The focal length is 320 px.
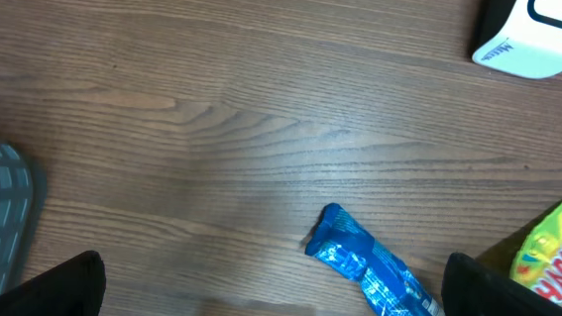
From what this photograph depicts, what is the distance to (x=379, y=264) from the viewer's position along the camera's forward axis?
0.315 m

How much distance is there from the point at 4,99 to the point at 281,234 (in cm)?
32.1

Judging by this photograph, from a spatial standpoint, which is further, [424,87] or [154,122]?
[424,87]

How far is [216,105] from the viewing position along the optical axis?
0.339m

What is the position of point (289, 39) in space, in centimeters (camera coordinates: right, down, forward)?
(0.9, -12.9, 34.9)

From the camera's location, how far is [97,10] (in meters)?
0.334

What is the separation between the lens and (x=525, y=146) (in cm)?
36.3

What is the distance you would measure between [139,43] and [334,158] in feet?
0.794

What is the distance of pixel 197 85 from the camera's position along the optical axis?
1.110 feet

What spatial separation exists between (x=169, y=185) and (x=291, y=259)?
148 millimetres

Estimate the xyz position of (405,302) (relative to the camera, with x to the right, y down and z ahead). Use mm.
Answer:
(121, 141, 316)

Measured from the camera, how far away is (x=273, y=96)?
13.55 inches

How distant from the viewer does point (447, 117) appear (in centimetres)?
35.8

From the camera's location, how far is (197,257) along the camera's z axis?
0.329 m

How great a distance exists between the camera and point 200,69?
339mm

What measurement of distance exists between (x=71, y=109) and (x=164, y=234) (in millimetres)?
163

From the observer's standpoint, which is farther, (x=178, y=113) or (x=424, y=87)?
(x=424, y=87)

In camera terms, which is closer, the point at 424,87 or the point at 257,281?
the point at 257,281

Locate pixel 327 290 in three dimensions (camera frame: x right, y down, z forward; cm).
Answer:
(4.8, 13.9, 33.8)

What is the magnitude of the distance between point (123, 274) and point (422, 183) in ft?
1.078

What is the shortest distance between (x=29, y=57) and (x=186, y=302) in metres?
0.305
